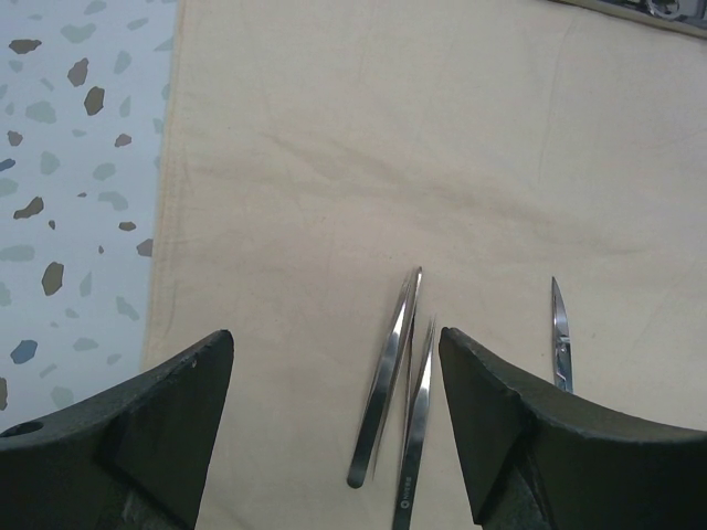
Input: Along the approach direction, how far must the gripper still advance to reach the cloth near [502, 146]? No need to be exact.
Output: Approx. 18 centimetres.
Input: L/R offset to the tweezers near [396, 342] from the tips? No need to be exact.
Output: 3 centimetres to the right, more or less.
Input: Would the gripper have to move left or right to meet the cloth?
Output: From what I can see, right.
Input: The tweezers near [396, 342]: how far in front of the fingers, along the direction the hand points? No need to be exact.
Output: 6 centimetres along the approach axis.
